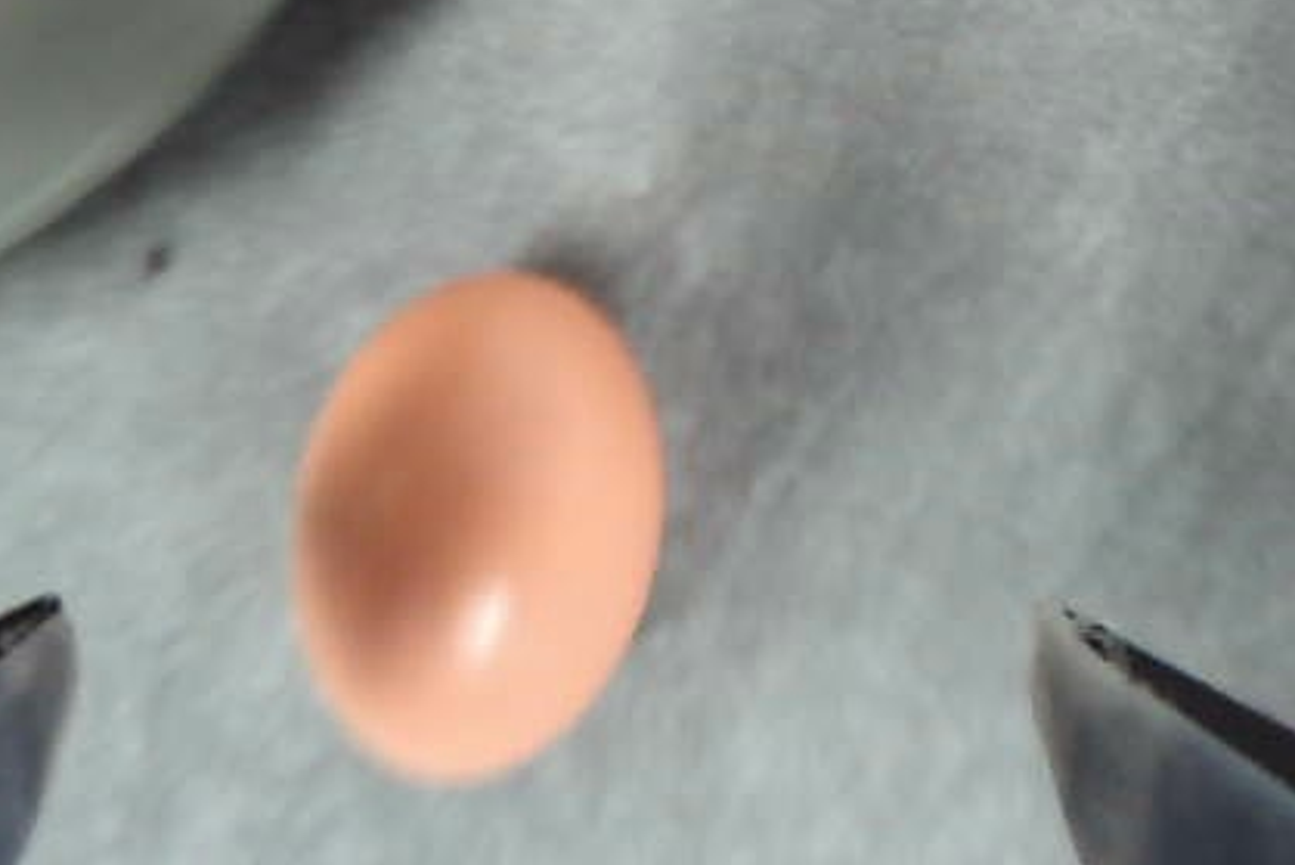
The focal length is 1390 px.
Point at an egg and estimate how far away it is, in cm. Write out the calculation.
Location: (481, 522)
Endpoints: (478, 274), (478, 779)
Apparent size = 779 - 274 = 505 px
Real size ≈ 6.0 cm
Distance from the camera = focal length * real size / apparent size = 1390 * 6.0 / 505 = 16.5 cm
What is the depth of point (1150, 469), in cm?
17.8
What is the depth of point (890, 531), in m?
0.182
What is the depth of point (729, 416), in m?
0.186
